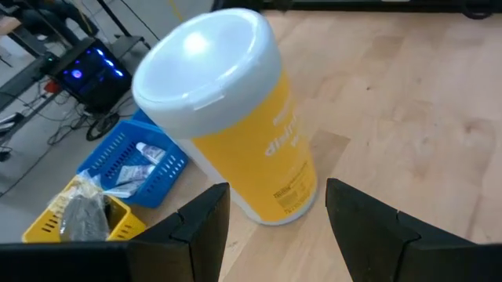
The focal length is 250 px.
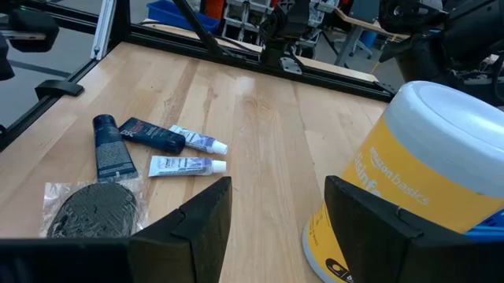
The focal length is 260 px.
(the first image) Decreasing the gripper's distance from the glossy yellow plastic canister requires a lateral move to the left.
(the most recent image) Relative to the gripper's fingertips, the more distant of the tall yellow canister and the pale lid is the pale lid.
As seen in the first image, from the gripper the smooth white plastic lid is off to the left.
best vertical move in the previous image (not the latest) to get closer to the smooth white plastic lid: up
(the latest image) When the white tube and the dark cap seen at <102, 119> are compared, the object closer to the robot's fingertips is the white tube.
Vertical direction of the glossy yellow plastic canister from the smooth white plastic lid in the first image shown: down
